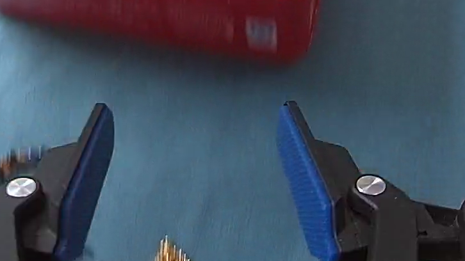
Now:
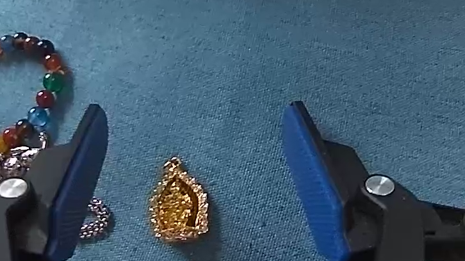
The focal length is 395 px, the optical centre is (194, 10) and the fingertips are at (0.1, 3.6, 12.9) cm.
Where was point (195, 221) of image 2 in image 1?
out of view
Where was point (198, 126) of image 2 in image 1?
[182, 217]
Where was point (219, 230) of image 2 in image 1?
out of view
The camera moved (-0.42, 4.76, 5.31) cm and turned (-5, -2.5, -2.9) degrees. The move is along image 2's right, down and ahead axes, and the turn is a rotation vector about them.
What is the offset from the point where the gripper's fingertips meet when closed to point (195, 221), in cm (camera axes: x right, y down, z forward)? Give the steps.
Same point in image 1: out of view, so can't triangulate
Estimated depth ≈ 11.2 cm
Right of the camera ≈ 0.0 cm
Down from the camera ≈ 6.7 cm
Offset = (right, down, depth) − fingertips = (0.0, 6.7, 11.2) − (0.1, 3.6, 12.9) = (-0.1, 3.1, -1.7) cm
Between the fingers? no
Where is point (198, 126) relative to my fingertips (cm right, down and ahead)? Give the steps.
Same point in image 1: (182, 217)
Lens distortion: too large to triangulate
Estimated depth ≈ 13.1 cm
Right of the camera ≈ 0.1 cm
Down from the camera ≈ 4.0 cm
Offset = (right, down, depth) − fingertips = (0.1, 4.0, 13.1) − (0.1, 3.6, 12.9) = (0.0, 0.4, 0.2) cm
Between the fingers? yes
